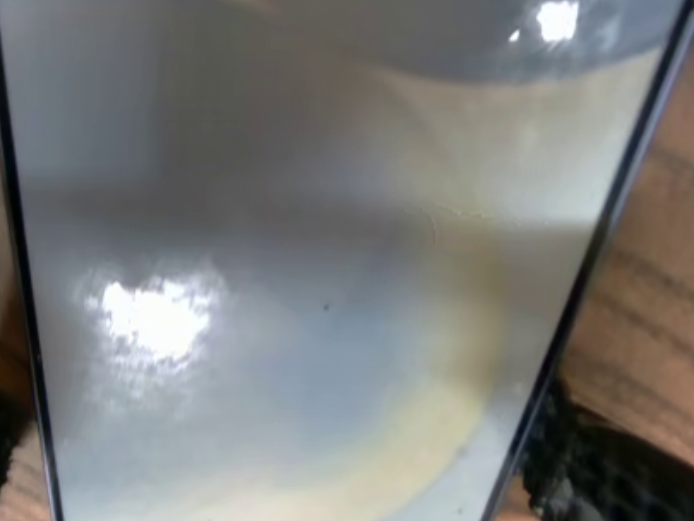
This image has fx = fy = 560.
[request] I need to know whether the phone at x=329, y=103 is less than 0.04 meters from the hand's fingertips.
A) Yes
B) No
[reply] B
